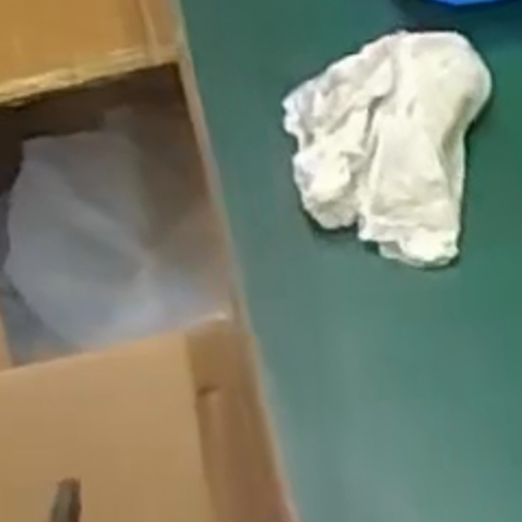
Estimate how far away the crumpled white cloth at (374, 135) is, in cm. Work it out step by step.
Edge pixels: (403, 31), (403, 265)
Actual size ≈ 7.9 cm
Size in pixels = 265 − 31 = 234 px
Focal length ≈ 1380 px
Distance from the camera = focal length × actual size / size in pixels = 1380 × 7.9 / 234 = 46.6 cm
